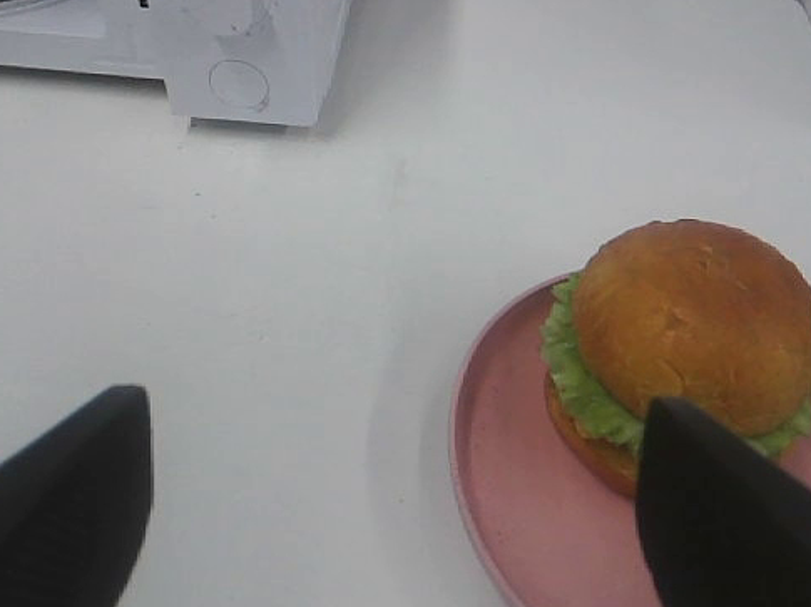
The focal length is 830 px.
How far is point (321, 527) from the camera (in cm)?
35.8
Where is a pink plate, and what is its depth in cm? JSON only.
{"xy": [555, 539], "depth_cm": 35.1}
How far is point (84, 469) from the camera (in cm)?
9.2
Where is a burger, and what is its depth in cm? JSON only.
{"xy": [693, 311], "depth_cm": 31.3}
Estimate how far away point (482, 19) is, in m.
0.624
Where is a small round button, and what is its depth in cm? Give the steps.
Position in the image: (239, 86)
Opposite edges: (210, 80), (268, 88)
Apparent span = √((268 − 210)² + (88 − 80)²) = 59 px
Physical span ≈ 3.4 cm
Distance from the camera = focal length × physical span / apparent span = 830 × 3.4 / 59 = 47.8 cm
